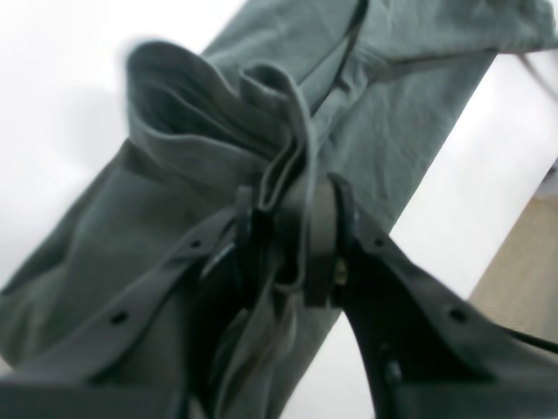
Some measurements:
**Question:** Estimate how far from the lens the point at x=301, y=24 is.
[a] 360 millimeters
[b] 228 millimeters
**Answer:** [b] 228 millimeters

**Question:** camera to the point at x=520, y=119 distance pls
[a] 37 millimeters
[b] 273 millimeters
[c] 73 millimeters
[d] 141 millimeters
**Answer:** [b] 273 millimeters

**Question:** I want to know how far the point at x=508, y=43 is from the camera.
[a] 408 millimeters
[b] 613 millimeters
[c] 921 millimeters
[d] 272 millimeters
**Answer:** [d] 272 millimeters

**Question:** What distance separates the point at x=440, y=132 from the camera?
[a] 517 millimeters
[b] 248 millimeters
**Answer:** [b] 248 millimeters

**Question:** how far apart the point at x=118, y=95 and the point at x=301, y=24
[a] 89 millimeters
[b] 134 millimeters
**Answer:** [b] 134 millimeters

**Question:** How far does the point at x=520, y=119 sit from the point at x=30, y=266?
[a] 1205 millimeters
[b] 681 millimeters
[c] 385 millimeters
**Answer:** [c] 385 millimeters

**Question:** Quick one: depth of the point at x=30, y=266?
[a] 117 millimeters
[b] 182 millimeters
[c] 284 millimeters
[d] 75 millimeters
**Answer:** [b] 182 millimeters

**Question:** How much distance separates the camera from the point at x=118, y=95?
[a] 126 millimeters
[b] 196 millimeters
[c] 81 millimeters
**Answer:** [b] 196 millimeters

